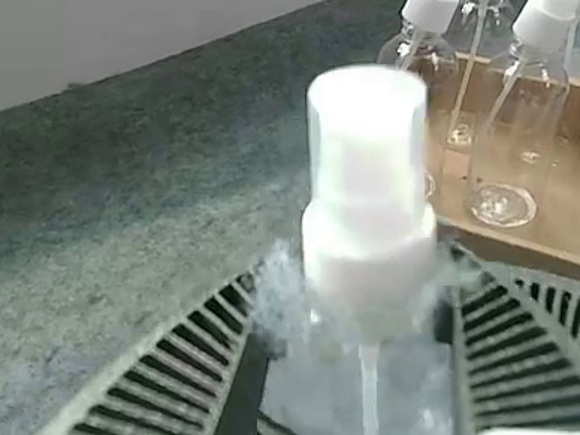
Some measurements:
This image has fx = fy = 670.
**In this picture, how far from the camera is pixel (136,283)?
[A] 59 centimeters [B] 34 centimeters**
B

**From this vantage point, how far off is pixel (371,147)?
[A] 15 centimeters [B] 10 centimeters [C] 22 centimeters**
B

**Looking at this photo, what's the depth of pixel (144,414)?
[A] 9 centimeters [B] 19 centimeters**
A

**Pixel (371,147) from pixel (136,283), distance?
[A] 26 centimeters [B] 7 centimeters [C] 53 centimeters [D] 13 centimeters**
A

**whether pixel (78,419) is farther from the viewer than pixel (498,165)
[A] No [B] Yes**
A

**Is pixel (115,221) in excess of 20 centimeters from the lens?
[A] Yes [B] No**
A

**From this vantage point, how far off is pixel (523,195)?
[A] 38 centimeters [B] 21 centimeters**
A

